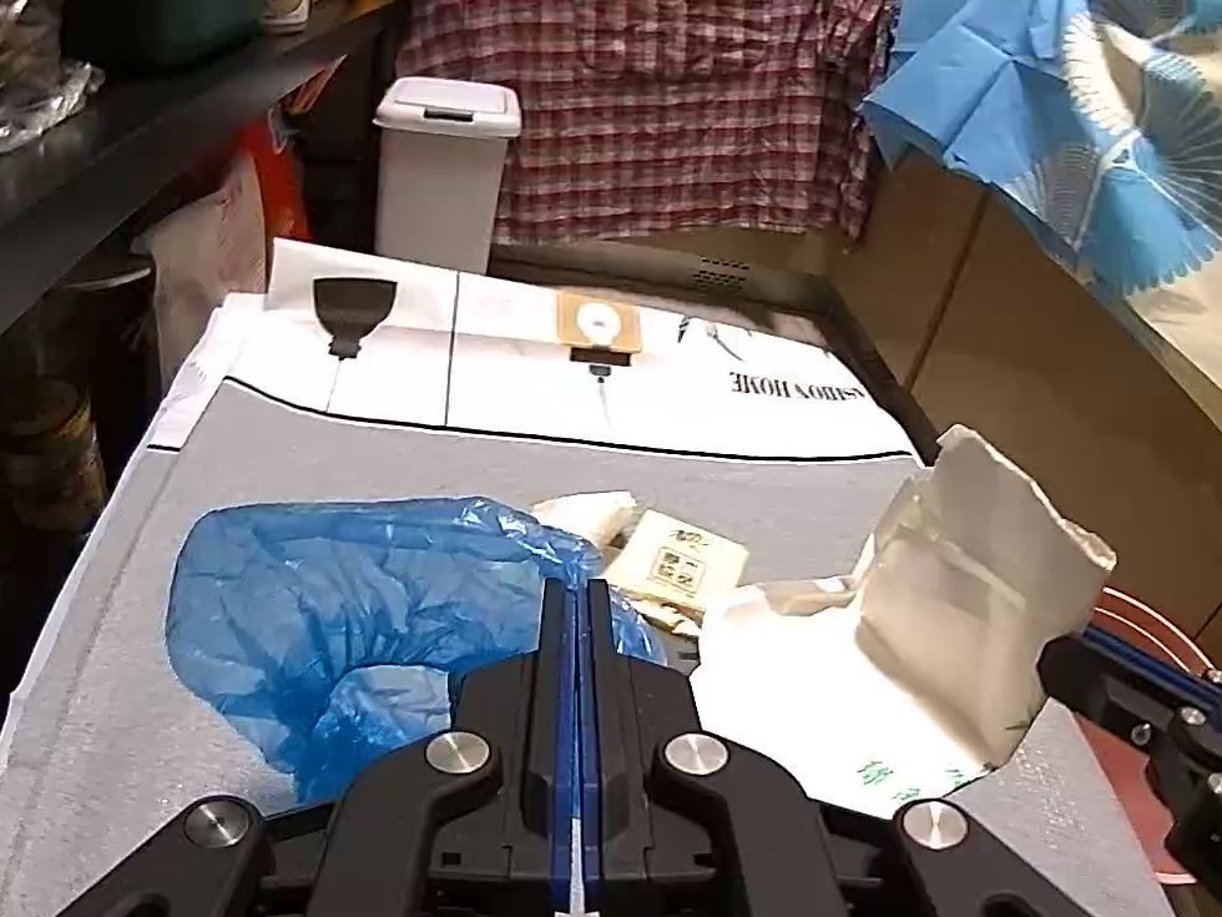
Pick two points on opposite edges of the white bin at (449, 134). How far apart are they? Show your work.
Physical size ~ 16.6 cm
Edge pixels: (380, 160), (501, 181)
Size in pixels = sqrt((501 - 380)**2 + (181 - 160)**2) = 123 px
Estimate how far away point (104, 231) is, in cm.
30.5
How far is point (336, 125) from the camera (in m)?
1.070
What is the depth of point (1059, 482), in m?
0.717
